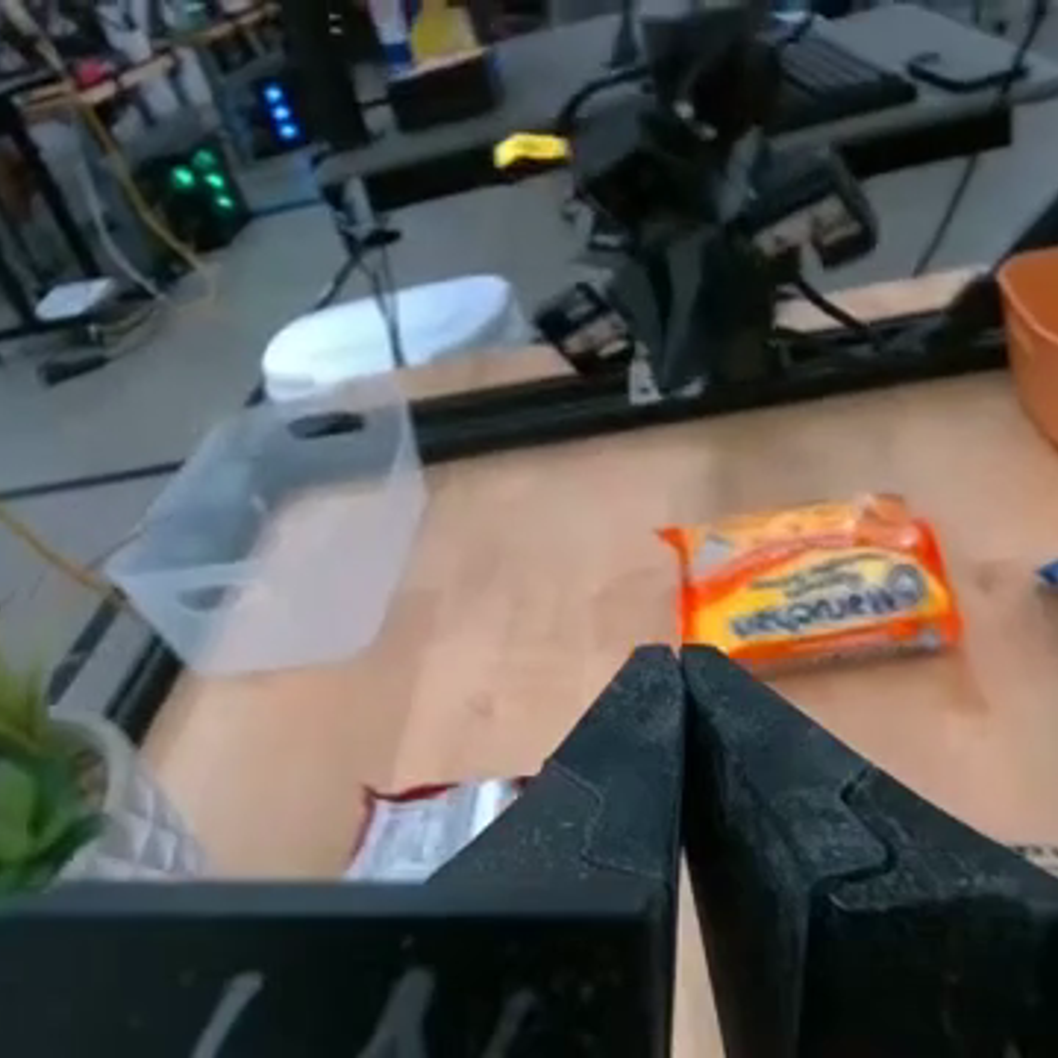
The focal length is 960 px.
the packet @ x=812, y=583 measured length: 12.8 centimetres
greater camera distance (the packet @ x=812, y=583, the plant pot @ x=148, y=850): The packet
